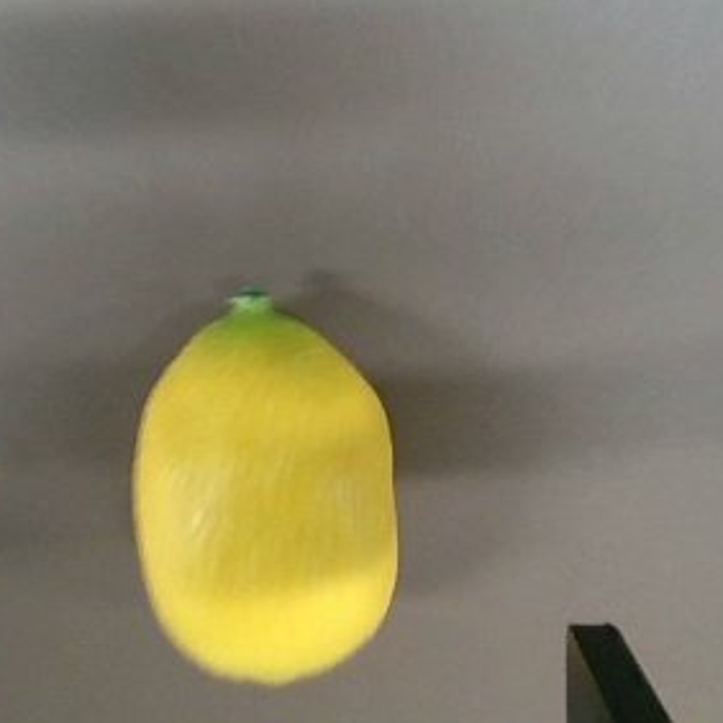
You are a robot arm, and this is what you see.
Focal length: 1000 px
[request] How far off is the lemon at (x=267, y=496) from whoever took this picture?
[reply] The lemon at (x=267, y=496) sits about 21.2 centimetres away.
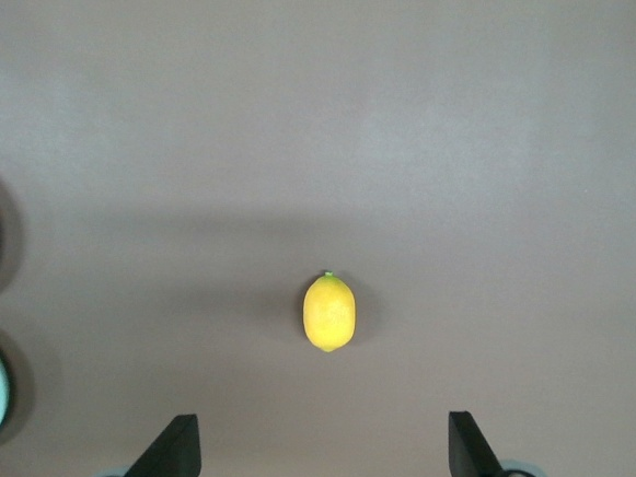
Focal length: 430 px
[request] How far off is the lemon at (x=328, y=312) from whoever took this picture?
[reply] The lemon at (x=328, y=312) sits about 46.9 centimetres away.
